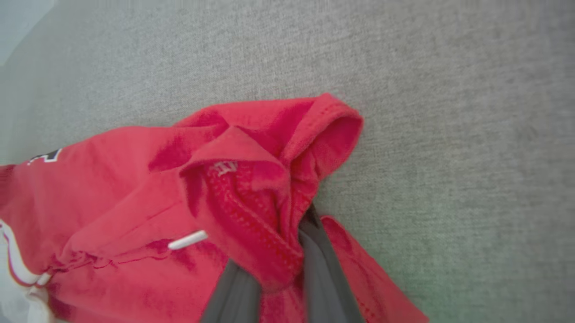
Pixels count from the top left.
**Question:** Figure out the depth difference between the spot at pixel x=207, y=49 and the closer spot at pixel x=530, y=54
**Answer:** Subtracting the depth of the spot at pixel x=530, y=54 from that of the spot at pixel x=207, y=49 gives 56 mm.

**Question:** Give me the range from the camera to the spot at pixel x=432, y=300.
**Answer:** The spot at pixel x=432, y=300 is at a depth of 79 mm.

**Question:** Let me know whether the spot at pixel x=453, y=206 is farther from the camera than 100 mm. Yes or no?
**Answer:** no

